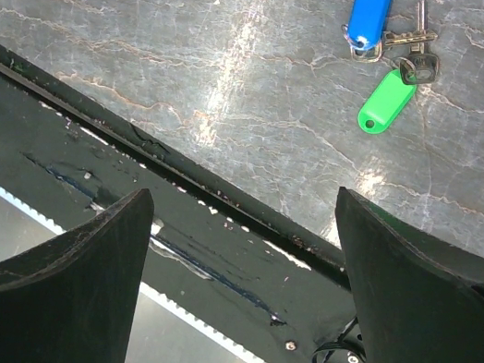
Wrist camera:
Suppose the planner flips the frame vertically. Which side, left or right, holds the green-tagged key at column 386, row 102? Answer: Right.
Should someone behind the camera, looking the same way, grab the plain silver key at column 411, row 38 with their right or left hand if they want to reach across their body? Answer: Left.
